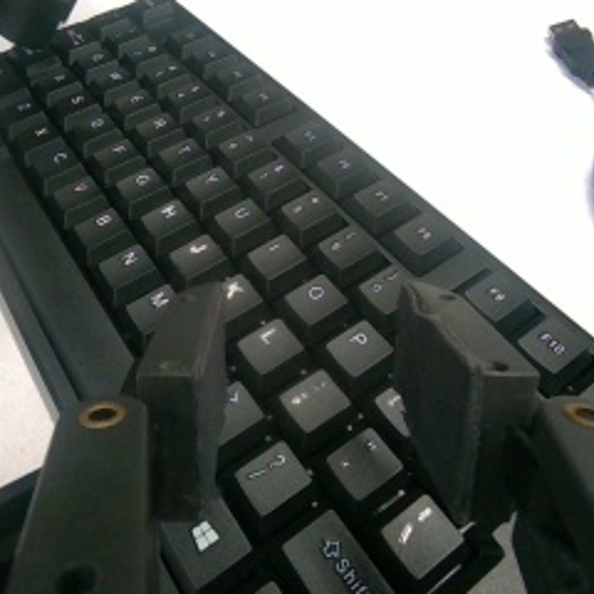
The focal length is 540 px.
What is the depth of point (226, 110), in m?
0.201
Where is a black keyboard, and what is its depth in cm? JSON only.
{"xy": [154, 179], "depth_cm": 18.1}
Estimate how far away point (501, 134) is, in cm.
22.3
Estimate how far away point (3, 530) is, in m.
0.064
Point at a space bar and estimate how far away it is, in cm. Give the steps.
Location: (77, 325)
Endpoints: (26, 292), (76, 265)
Apparent span = sqrt((76 - 26)^2 + (292 - 265)^2) = 57 px
Real span ≈ 1.7 cm
Depth = focal length * real span / apparent span = 540 * 1.7 / 57 = 16.1 cm
